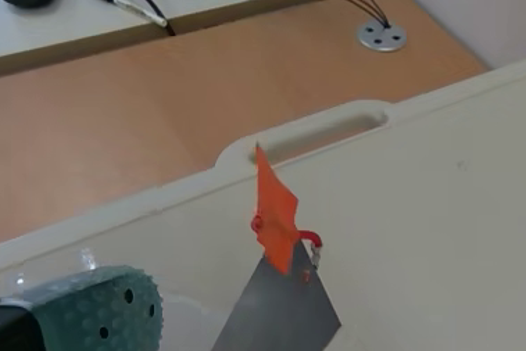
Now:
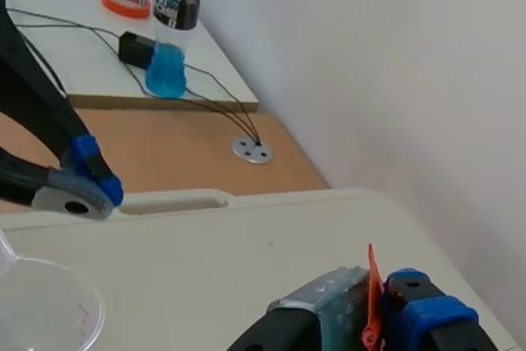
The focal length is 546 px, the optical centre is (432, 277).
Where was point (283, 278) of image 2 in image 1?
[491, 214]
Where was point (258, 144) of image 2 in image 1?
[387, 27]
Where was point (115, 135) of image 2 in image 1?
[229, 55]
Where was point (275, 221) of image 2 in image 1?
[456, 128]
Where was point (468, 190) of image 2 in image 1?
out of view
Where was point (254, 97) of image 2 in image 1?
out of view
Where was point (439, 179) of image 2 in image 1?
out of view
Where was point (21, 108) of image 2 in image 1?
moved
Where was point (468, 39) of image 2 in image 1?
out of view
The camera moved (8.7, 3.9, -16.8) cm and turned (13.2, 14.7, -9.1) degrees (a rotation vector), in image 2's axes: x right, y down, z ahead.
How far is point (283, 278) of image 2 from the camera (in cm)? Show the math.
Match in image 1: (491, 214)
Lens distortion: small
Corrected for the turn = (491, 214) rotated by (-13.2, -14.7, 9.1) degrees = (349, 339)
Parallax in x = 349 - 283 = 66 px
Pixels from centre = 349 - 432 = -83 px
Depth = (focal length * move right - pixels from centre * move ahead) / parallax = (546 * 8.7 - (-83) * (-16.8)) / 66 = (4750.2 - 1394.4) / 66 = 3355.8 / 66 = 50.8 cm
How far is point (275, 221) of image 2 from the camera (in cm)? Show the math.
Match in image 1: (456, 128)
Lens distortion: small
Corrected for the turn = (456, 128) rotated by (-13.2, -14.7, 9.1) degrees = (329, 250)
Parallax in x = 329 - 275 = 54 px
Pixels from centre = 329 - 432 = -103 px
Depth = (focal length * move right - pixels from centre * move ahead) / parallax = (546 * 8.7 - (-103) * (-16.8)) / 54 = (4750.2 - 1730.4) / 54 = 3019.8 / 54 = 55.9 cm
